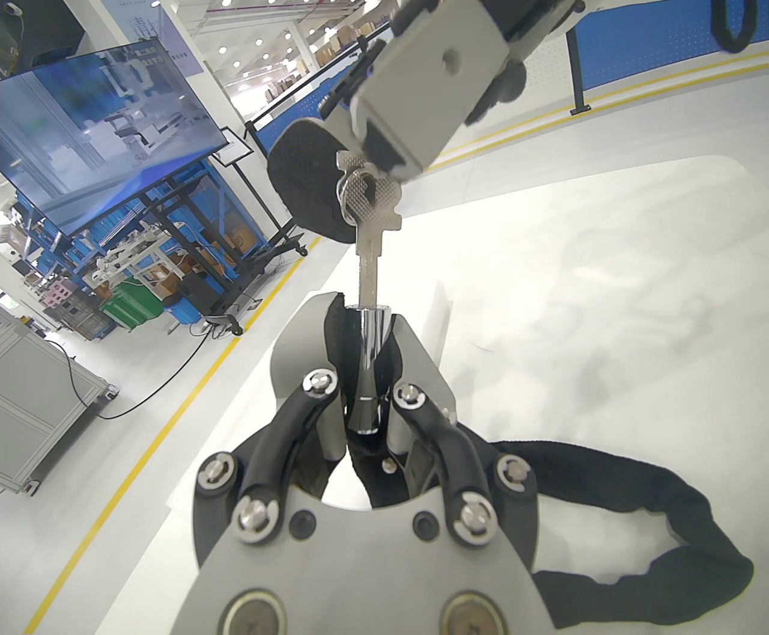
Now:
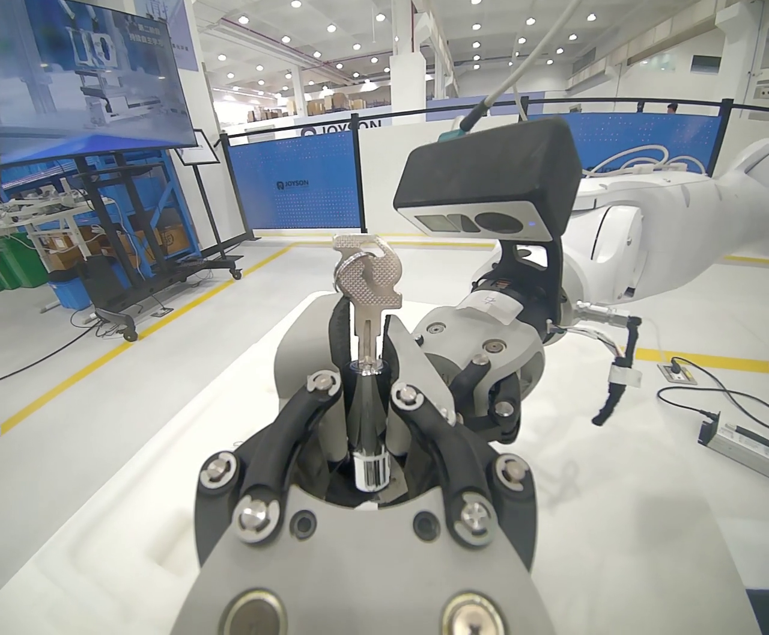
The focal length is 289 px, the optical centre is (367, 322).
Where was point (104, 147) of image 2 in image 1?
[156, 177]
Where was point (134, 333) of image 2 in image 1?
[239, 328]
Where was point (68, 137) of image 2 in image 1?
[125, 180]
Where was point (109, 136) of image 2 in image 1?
[155, 165]
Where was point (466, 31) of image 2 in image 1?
out of view
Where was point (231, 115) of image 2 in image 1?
[251, 104]
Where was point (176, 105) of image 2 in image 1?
[197, 112]
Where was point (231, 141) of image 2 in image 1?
[256, 125]
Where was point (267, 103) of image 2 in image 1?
[278, 74]
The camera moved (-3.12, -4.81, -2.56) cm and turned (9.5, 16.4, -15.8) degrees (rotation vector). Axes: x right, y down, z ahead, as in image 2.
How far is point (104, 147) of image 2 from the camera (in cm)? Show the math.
Same point in image 1: (156, 177)
Lens distortion: too large to triangulate
Depth ≈ 156.4 cm
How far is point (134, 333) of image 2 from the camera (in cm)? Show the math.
Same point in image 1: (239, 328)
Lens distortion: too large to triangulate
Depth ≈ 169.1 cm
